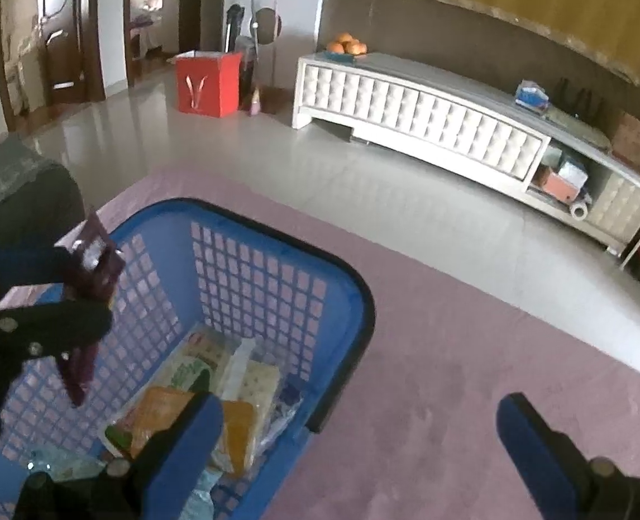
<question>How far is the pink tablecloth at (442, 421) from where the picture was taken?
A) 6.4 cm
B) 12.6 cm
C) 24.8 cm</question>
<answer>C</answer>
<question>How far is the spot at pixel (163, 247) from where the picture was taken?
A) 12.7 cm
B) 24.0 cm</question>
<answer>B</answer>
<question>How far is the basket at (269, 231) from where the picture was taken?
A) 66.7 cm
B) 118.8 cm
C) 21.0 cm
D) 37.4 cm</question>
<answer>C</answer>
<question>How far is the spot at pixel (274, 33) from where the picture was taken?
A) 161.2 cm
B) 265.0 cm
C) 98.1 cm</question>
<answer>A</answer>
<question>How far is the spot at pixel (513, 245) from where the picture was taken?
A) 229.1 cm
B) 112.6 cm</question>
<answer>B</answer>
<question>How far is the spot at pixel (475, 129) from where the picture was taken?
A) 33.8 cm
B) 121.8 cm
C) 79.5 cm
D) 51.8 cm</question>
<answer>B</answer>
